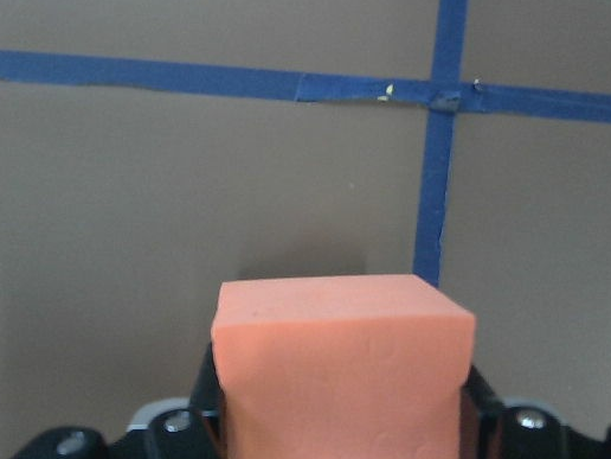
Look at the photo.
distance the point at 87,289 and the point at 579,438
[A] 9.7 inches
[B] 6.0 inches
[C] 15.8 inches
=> B
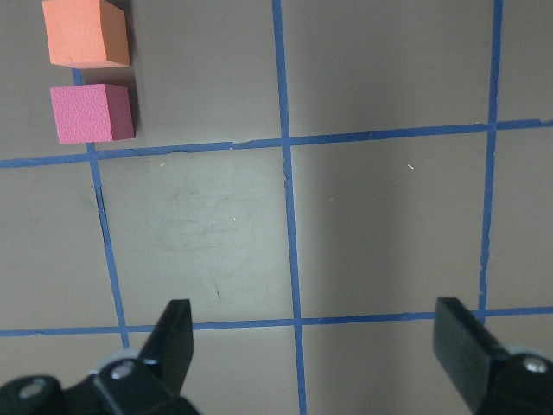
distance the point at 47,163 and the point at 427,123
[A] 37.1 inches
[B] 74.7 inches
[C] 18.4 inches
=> C
